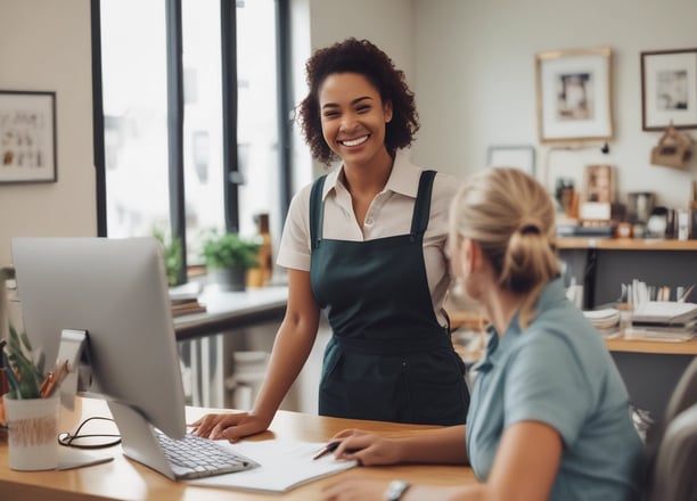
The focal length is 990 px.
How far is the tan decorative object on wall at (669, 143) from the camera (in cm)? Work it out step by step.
Endpoints: (679, 129), (654, 165)
Physical size ≈ 23.8 cm
Size in the image = √((679 - 654)² + (165 - 129)²) = 44 px
Distance from the camera = focal length × physical size / size in the image = 990 × 23.8 / 44 = 535.5 cm
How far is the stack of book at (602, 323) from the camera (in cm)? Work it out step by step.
Endpoints: (583, 314), (621, 314)
Physical size ≈ 15.7 cm
Size in the image = 621 - 583 = 38 px
Distance from the camera = focal length × physical size / size in the image = 990 × 15.7 / 38 = 409.0 cm
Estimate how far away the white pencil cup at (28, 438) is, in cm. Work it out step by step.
Endpoints: (32, 398), (32, 471)
Physical size ≈ 13.6 cm
Size in the image = 471 - 398 = 73 px
Distance from the camera = focal length × physical size / size in the image = 990 × 13.6 / 73 = 184.4 cm
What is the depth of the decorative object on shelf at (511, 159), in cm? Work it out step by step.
Endpoints: (486, 160), (535, 160)
Physical size ≈ 29.3 cm
Size in the image = 535 - 486 = 49 px
Distance from the camera = focal length × physical size / size in the image = 990 × 29.3 / 49 = 592.0 cm
